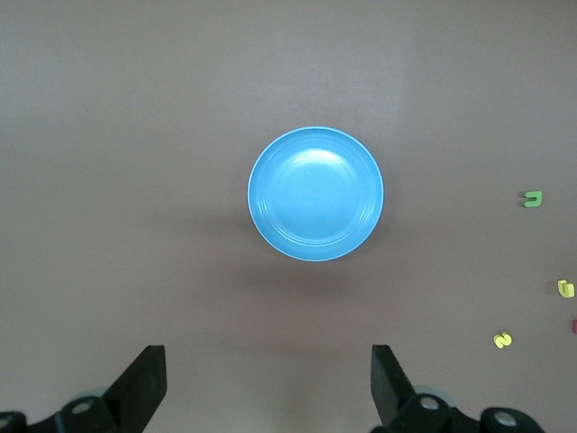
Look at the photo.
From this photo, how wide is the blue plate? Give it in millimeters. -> 196
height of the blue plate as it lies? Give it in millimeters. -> 19
